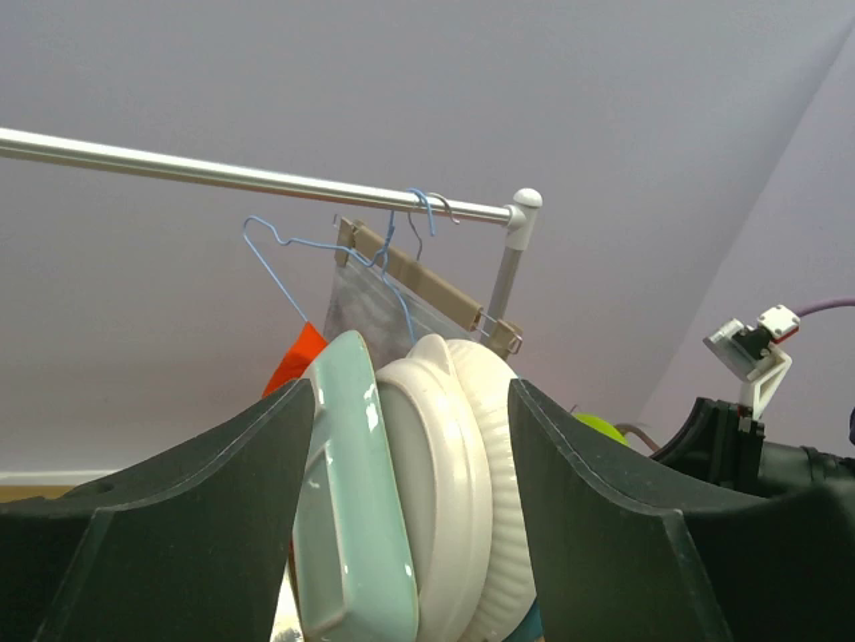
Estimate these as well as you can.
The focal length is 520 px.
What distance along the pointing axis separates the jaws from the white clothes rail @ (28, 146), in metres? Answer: 0.238 metres
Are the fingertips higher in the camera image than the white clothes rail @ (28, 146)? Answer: no
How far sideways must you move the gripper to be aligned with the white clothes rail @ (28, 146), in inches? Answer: 10.5 inches left
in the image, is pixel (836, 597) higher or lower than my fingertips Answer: lower
